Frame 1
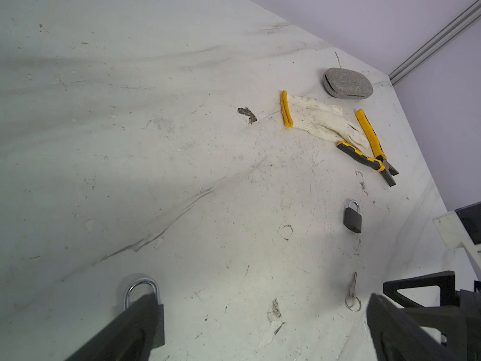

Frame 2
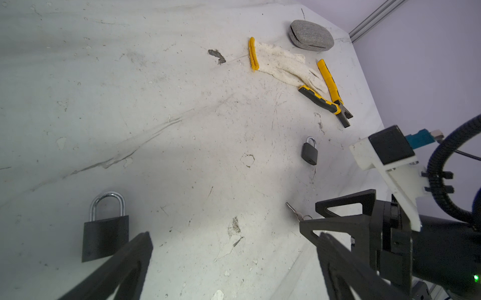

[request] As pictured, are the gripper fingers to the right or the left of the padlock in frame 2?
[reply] right
